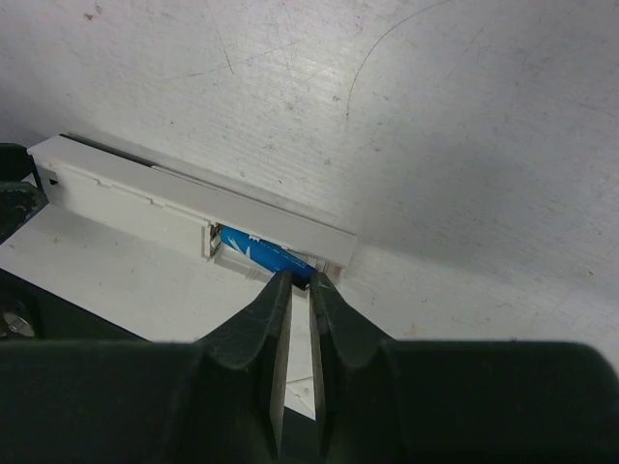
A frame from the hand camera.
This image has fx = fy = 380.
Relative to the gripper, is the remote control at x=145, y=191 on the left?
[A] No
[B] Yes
B
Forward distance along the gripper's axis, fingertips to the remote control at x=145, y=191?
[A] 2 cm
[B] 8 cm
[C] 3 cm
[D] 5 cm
C
